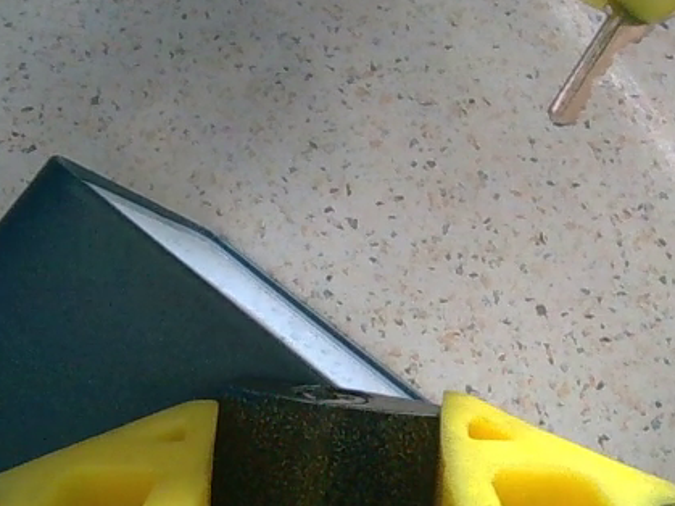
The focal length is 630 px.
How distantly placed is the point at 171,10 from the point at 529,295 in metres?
0.17

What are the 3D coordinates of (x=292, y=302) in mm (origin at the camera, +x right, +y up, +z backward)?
(-16, -17, -218)

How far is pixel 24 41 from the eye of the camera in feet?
0.79

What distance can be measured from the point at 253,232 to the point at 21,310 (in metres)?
0.13

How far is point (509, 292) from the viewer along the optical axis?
22.0 centimetres

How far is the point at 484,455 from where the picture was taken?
0.07 metres

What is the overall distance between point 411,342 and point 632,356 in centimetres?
7.3

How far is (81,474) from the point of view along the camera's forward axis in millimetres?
69

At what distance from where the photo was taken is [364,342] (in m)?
0.22

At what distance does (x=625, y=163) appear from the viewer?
0.22 m

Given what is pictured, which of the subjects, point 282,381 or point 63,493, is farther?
point 282,381

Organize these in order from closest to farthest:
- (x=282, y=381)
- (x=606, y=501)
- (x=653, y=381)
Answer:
(x=606, y=501) < (x=282, y=381) < (x=653, y=381)

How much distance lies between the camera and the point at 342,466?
0.241 feet

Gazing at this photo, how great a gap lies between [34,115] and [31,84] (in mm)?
13

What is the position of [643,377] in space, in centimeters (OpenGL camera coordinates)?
(10.2, -4.1, -21.5)

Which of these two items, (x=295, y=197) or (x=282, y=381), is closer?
(x=282, y=381)

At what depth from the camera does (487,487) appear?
6.9cm

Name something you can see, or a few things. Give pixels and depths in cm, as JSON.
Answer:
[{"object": "key", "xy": [596, 65], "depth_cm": 10.6}, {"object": "dark blue rectangular tin", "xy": [42, 373], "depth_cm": 9.9}, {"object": "black grainy block", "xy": [323, 501], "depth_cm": 7.3}]
